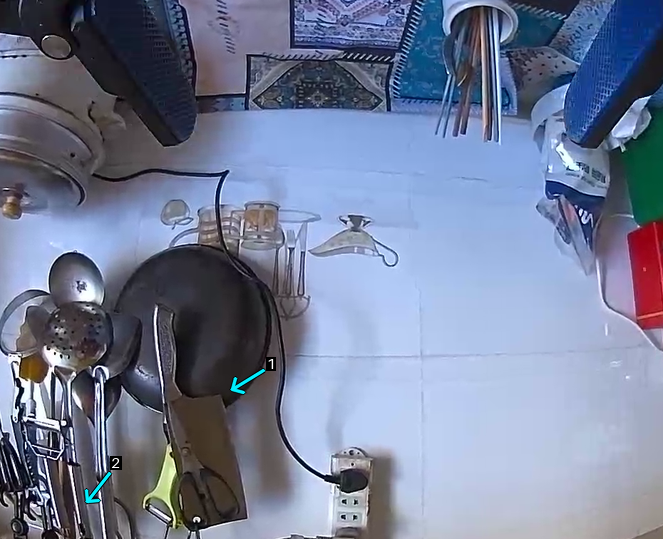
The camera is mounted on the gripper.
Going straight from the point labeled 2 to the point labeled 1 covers 28.2 cm.
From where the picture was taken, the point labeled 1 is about 54.2 cm away.
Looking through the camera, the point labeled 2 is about 48.2 cm away.
